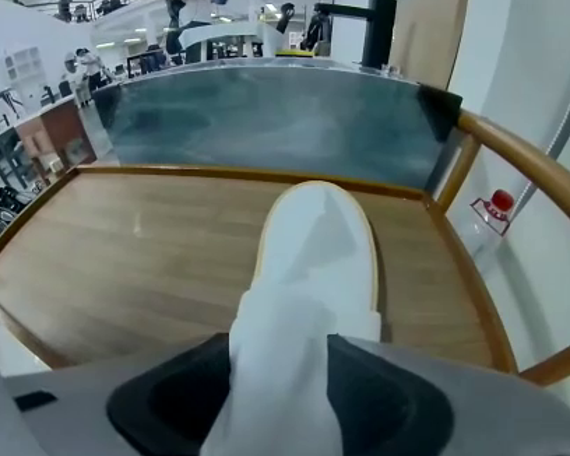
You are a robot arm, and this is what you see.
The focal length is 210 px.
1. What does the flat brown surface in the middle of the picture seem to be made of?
It seems to be made of wood or a wood-look laminate.
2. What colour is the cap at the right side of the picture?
Red
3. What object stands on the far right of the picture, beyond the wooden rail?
A clear plastic bottle or jug
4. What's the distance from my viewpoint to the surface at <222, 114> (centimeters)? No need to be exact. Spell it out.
twenty-five centimetres
